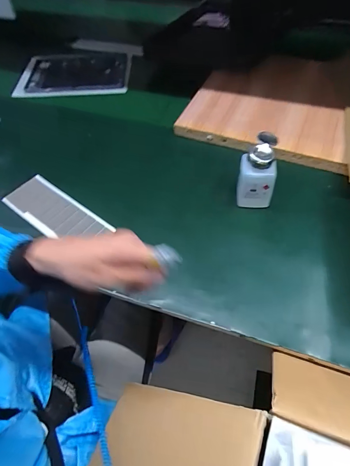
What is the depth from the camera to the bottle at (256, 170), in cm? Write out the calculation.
Opposite edges: (264, 131), (253, 208)
Physical size across the view ≈ 12.9 cm
Apparent size = √((264 - 253)² + (208 - 131)²) = 78 px
Focal length ≈ 330 px
Distance from the camera = focal length · physical size / apparent size = 330 · 12.9 / 78 = 54.6 cm
